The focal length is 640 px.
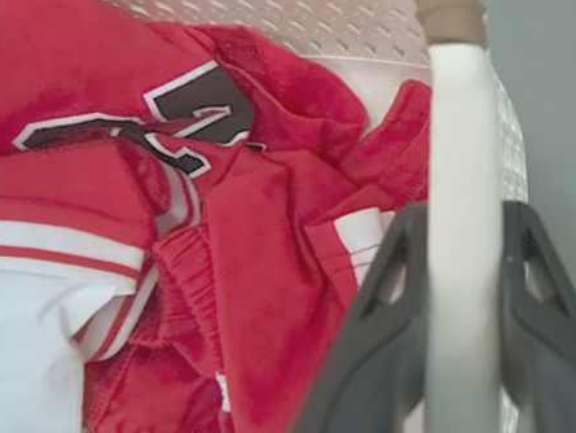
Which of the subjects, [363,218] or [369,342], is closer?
[369,342]

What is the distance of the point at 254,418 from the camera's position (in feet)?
0.766

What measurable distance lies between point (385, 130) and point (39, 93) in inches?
4.71

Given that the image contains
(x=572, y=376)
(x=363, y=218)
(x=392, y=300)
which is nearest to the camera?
(x=572, y=376)

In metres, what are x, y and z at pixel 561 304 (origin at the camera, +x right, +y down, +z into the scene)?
(0.036, 0.012, 0.081)

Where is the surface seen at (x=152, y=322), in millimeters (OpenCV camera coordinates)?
(-50, 40, 264)

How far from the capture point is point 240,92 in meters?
0.259

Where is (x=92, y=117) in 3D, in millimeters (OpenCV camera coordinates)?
(-68, -36, 245)

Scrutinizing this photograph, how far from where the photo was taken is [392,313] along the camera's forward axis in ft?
0.276

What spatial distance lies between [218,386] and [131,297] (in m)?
0.048

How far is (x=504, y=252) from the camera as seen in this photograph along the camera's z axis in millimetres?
93

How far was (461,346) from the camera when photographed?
9.2cm

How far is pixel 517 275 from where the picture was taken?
0.282 feet

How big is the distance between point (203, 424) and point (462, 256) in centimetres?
19.9

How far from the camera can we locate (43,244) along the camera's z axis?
240 millimetres

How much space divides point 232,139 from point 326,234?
6.6 centimetres

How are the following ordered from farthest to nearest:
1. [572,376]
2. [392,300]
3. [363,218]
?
1. [363,218]
2. [392,300]
3. [572,376]

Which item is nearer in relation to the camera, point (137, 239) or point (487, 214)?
point (487, 214)

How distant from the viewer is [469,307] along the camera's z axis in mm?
92

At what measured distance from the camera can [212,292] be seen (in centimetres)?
22.9

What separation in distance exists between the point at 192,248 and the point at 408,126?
0.088 m

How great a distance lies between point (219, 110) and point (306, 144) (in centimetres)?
3.7
